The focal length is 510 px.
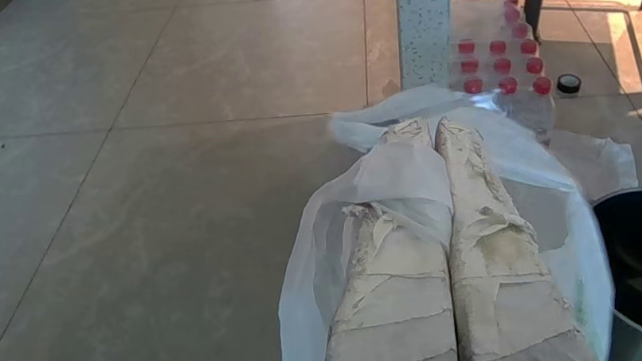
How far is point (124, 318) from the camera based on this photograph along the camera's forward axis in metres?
0.909

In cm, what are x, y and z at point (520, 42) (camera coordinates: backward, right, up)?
(-98.3, 39.7, 27.5)

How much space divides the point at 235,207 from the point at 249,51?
588mm

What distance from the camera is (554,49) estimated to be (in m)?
1.296

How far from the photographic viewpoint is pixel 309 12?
1.594m

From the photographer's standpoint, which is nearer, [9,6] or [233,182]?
[233,182]

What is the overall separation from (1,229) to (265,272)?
55.7 cm

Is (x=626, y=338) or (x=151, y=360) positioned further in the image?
(x=151, y=360)

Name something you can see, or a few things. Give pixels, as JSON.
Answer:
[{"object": "trash bag", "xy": [322, 235]}]

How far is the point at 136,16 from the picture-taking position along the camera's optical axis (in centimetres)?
170.2

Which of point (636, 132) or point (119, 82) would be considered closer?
point (636, 132)

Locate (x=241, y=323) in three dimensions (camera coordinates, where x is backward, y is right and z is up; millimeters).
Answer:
(-867, -126, -232)

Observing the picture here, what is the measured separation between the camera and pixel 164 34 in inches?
62.79

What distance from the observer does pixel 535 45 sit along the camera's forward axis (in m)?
0.953

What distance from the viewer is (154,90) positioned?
1387mm

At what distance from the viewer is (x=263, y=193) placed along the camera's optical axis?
107.2 centimetres

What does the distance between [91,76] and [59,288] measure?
0.707m

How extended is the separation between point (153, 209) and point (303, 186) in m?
0.300
